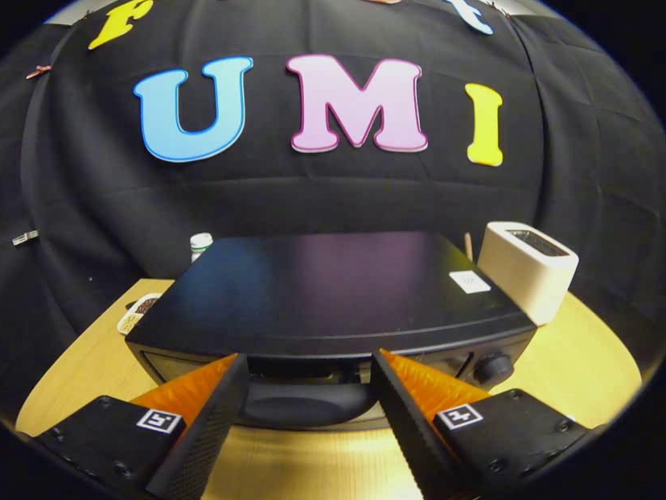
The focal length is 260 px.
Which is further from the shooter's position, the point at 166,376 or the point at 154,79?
the point at 154,79

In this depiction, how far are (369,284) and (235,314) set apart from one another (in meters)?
0.11

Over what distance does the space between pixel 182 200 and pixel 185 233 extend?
0.10 meters

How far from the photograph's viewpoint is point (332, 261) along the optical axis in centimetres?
26.5

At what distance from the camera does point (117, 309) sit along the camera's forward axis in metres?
0.43

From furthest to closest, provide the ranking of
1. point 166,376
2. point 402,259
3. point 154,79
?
point 154,79 > point 402,259 > point 166,376

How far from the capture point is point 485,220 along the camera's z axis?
0.76 meters

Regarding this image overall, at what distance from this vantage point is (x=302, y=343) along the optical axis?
15.7cm

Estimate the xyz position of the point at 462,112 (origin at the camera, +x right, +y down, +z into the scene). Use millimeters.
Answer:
(392, -461, 610)

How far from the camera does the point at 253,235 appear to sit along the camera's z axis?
2.153 ft

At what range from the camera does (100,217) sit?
51.9cm

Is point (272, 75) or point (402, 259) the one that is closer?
point (402, 259)

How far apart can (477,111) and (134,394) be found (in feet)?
3.61

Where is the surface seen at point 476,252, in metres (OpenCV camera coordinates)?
(0.489, 0.010, 0.804)

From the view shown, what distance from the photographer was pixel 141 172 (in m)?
0.53

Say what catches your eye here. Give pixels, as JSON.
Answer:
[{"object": "green cap", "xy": [200, 243]}]

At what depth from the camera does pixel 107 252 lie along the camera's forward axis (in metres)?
0.57

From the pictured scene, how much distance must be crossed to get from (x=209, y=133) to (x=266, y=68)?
0.24 meters
